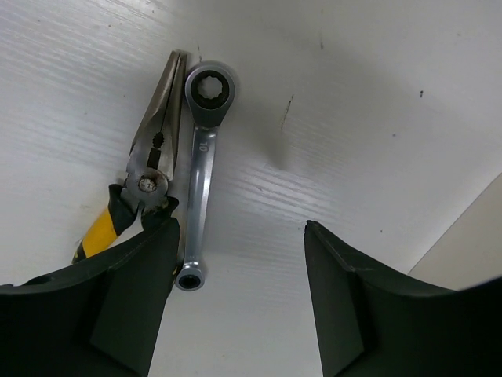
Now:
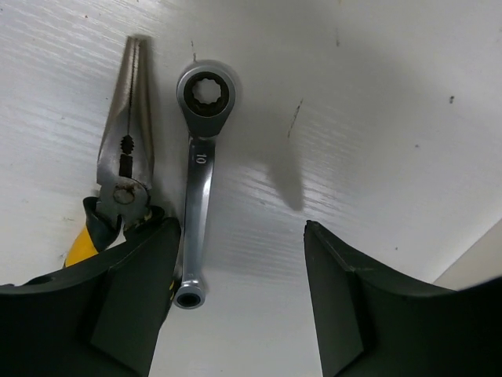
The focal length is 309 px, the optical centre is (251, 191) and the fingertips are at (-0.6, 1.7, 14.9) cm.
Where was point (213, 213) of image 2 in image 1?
[213, 199]
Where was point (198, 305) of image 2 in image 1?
[198, 287]
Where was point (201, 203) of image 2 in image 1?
[203, 188]
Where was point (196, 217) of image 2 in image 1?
[198, 202]
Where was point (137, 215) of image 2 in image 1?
[156, 203]
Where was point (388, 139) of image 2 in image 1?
[369, 130]
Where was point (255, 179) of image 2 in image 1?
[252, 167]
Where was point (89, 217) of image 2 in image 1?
[113, 201]
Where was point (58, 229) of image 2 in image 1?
[75, 216]
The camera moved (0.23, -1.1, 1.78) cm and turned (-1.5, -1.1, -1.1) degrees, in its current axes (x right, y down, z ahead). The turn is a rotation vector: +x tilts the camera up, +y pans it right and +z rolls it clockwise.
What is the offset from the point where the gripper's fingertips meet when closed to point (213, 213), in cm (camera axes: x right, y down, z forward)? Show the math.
In image 1: (213, 199)
Lens distortion: small
Without the rotation = (213, 199) rotated by (1.5, 1.1, 1.1) degrees = (219, 190)
Parallax in y = 190 - 213 = -23 px
Pixels from centre = 190 - 191 = -1 px
Depth = (focal length * move down - pixels from centre * move ahead) / parallax = (309 * (-1.1) - (-1) * 1.78) / (-23) = (-339.9 - (-1.78)) / (-23) = -338.12 / (-23) = 14.7 cm
Right of the camera = (x - centre x) * depth / focal length = (213 - 251) * 14.7 / 309 = -1.8 cm
Down from the camera = (y - centre y) * depth / focal length = (213 - 191) * 14.7 / 309 = 1.0 cm
From the fingertips = (right, down, depth) - fingertips = (-1.8, 1.0, 14.7) - (-0.6, 1.7, 14.9) = (-1.2, -0.7, -0.2) cm
Between the fingers? yes
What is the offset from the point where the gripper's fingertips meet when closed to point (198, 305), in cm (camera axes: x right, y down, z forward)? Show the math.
In image 1: (198, 287)
Lens distortion: small
Without the rotation = (198, 287) rotated by (1.5, 1.1, 1.1) degrees = (203, 277)
Parallax in y = 277 - 305 = -28 px
Pixels from centre = 277 - 191 = 86 px
Depth = (focal length * move down - pixels from centre * move ahead) / parallax = (309 * (-1.1) - 86 * 1.78) / (-28) = (-339.9 - 153.08) / (-28) = -492.98 / (-28) = 17.6 cm
Right of the camera = (x - centre x) * depth / focal length = (198 - 251) * 17.6 / 309 = -3.0 cm
Down from the camera = (y - centre y) * depth / focal length = (305 - 191) * 17.6 / 309 = 6.5 cm
From the fingertips = (right, down, depth) - fingertips = (-3.0, 6.5, 17.6) - (-0.6, 1.7, 14.9) = (-2.4, 4.8, 2.7) cm
Between the fingers? no
